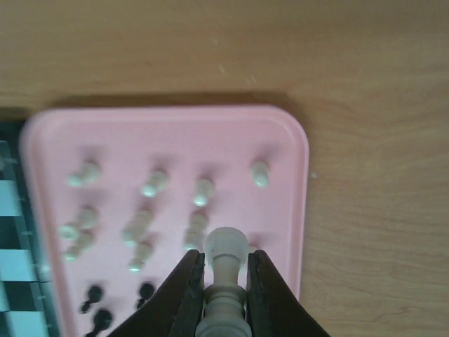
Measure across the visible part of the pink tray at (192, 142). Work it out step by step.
Actual span: about 22.3 cm
Opposite edges: (39, 227), (305, 181)
Span in pixels = sqrt((305 - 39)^2 + (227 - 181)^2) = 270 px
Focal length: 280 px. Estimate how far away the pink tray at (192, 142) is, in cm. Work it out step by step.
Depth = focal length * actual span / span in pixels = 280 * 22.3 / 270 = 23.1 cm
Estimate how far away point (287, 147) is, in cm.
21.2
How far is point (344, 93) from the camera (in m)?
0.202
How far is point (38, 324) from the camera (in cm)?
25.7
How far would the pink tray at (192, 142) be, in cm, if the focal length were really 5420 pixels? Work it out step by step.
Depth = focal length * actual span / span in pixels = 5420 * 22.3 / 270 = 447.7 cm
